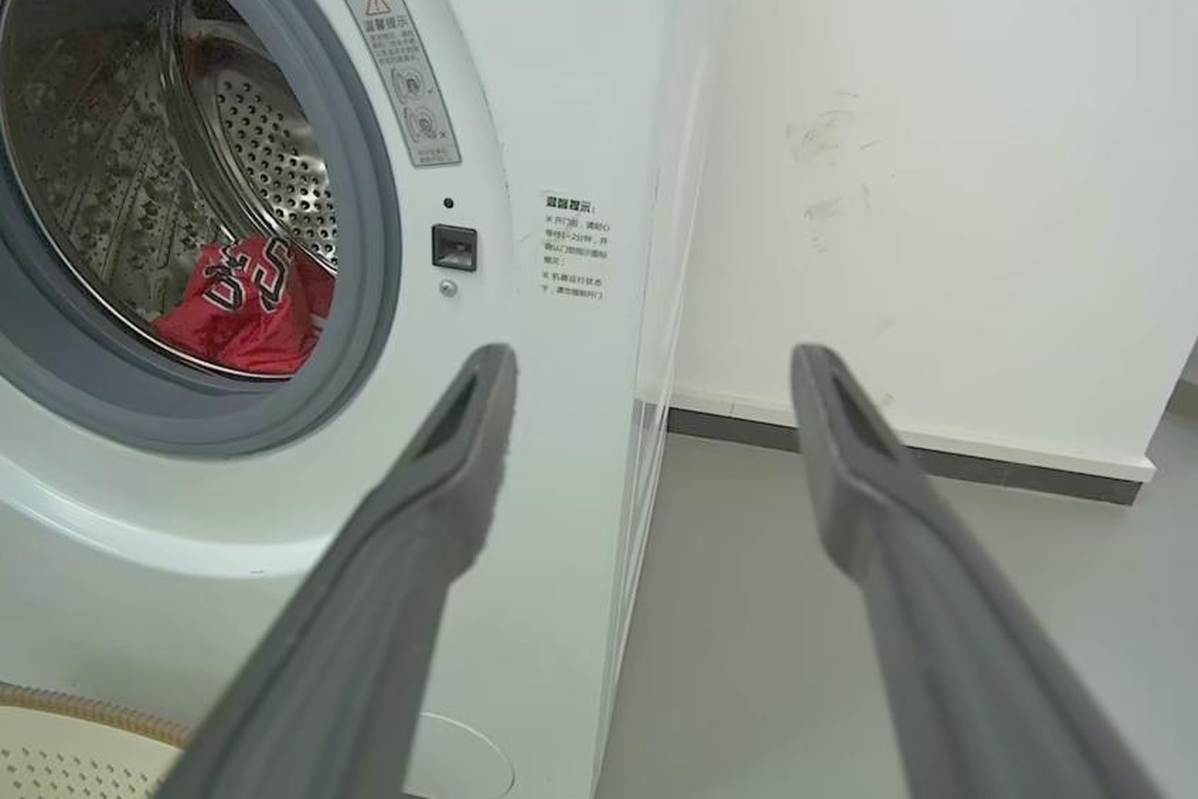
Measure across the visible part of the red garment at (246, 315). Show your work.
Actual span ≈ 10.8 cm
Edge pixels: (217, 363), (292, 243)
Span in the image = sqrt((292 - 217)^2 + (363 - 243)^2) = 142 px
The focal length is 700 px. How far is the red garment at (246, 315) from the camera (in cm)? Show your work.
Depth = focal length * actual span / span in the image = 700 * 10.8 / 142 = 53.2 cm
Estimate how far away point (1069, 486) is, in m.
0.996
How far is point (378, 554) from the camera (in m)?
0.073
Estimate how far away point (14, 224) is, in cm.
47.3
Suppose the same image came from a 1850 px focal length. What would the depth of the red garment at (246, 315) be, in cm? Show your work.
Depth = focal length * actual span / span in the image = 1850 * 10.8 / 142 = 140.7 cm
